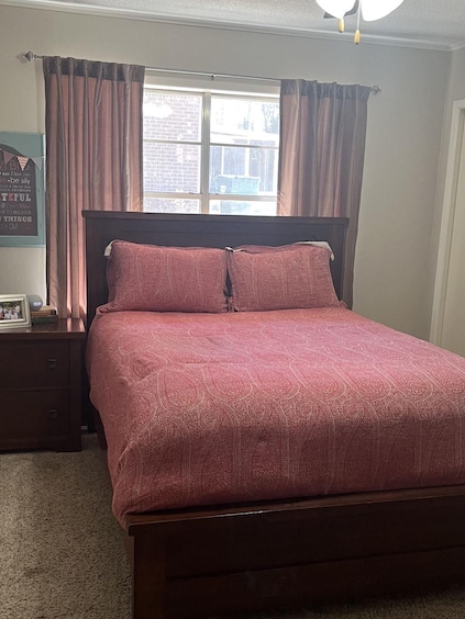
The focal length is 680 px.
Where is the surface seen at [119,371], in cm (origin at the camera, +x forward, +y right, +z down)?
(264, -44, 24)

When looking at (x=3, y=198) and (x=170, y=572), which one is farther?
(x=3, y=198)

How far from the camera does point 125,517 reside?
201cm

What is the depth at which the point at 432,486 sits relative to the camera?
2.24 metres

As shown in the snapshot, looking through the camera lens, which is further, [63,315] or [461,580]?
[63,315]

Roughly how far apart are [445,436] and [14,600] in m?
1.56

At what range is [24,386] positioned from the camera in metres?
3.57

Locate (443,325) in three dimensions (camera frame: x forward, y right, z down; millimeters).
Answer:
(4514, 1413, 108)

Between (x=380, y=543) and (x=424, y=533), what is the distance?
16 centimetres

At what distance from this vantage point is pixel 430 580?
7.53ft

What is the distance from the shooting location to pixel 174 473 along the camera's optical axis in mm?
2031

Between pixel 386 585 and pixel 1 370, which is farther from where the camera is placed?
pixel 1 370

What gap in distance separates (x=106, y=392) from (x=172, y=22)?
7.66 feet

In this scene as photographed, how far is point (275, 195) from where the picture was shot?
4356mm

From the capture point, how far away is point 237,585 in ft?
7.01

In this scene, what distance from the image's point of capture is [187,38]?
4.07 meters

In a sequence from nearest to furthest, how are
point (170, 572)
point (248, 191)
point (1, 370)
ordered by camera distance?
point (170, 572), point (1, 370), point (248, 191)

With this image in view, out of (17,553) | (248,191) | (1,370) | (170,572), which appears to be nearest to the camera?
(170,572)

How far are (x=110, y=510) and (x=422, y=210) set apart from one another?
9.40 ft

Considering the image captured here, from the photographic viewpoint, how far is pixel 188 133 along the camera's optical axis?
4.23m

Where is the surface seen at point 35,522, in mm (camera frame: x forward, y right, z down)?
(2854, -826, 900)

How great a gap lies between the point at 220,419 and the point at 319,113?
107 inches

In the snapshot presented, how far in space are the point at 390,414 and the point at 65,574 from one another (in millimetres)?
1316
